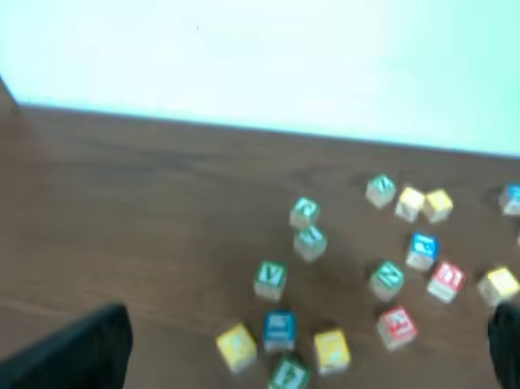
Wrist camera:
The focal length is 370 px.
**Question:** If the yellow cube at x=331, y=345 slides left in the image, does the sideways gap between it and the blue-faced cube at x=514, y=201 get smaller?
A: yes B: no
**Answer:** B

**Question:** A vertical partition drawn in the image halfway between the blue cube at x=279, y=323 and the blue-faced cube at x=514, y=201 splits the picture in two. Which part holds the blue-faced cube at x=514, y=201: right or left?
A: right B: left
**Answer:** A

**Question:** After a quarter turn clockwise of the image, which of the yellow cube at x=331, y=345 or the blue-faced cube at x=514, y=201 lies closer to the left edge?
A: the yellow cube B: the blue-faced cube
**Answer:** A

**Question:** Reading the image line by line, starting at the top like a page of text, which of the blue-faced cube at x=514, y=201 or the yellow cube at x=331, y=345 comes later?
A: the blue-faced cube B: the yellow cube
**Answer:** B

